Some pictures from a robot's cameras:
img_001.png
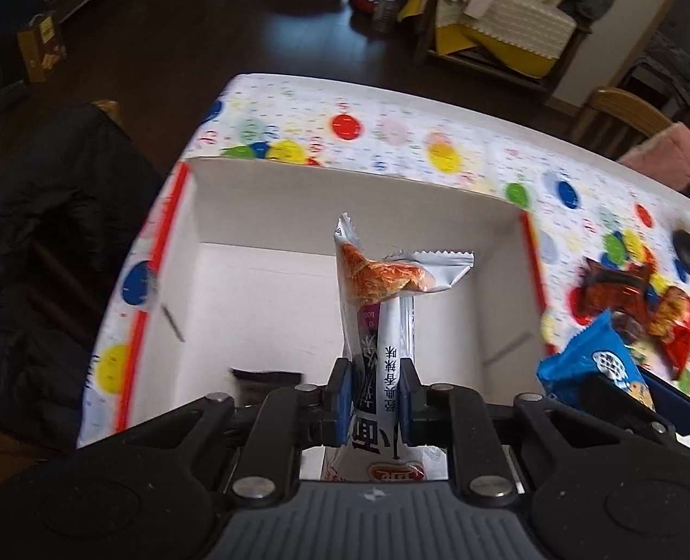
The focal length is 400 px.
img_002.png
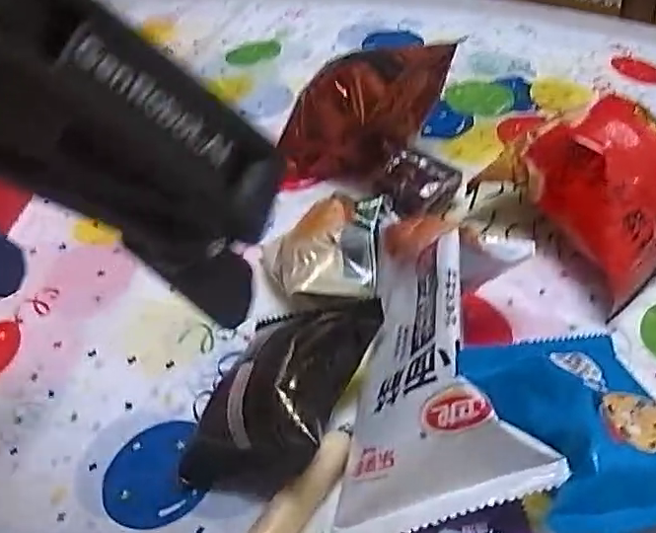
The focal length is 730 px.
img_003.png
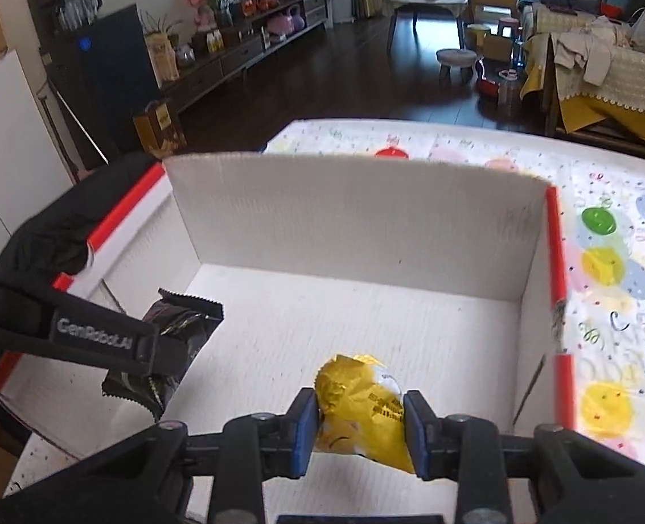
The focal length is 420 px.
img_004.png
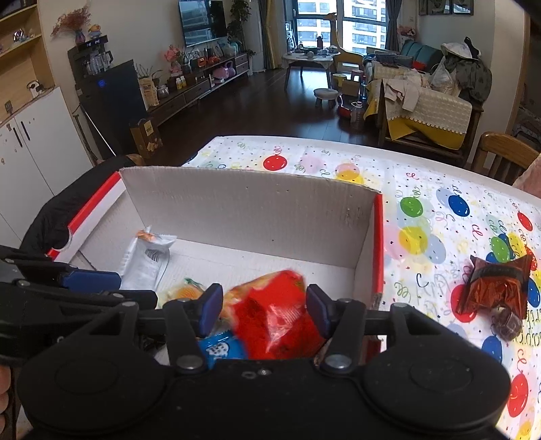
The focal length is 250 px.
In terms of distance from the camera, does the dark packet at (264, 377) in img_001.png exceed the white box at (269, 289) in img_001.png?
no

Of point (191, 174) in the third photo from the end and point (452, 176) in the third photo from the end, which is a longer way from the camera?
point (452, 176) in the third photo from the end

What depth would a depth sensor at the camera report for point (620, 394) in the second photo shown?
8.4 inches

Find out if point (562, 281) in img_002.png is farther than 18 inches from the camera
no

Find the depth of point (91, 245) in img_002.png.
13.1 inches

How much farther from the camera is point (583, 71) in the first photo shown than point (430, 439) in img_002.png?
59.3 inches

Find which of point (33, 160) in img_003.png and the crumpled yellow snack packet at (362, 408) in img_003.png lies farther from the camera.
point (33, 160) in img_003.png

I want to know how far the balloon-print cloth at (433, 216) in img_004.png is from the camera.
11.9 inches

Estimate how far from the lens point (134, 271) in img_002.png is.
12.5 inches

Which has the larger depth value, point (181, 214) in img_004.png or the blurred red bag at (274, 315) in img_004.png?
point (181, 214) in img_004.png

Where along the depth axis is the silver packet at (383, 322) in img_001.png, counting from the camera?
5.2 inches

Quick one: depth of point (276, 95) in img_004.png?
109.7 inches

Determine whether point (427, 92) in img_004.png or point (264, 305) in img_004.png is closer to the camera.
point (264, 305) in img_004.png

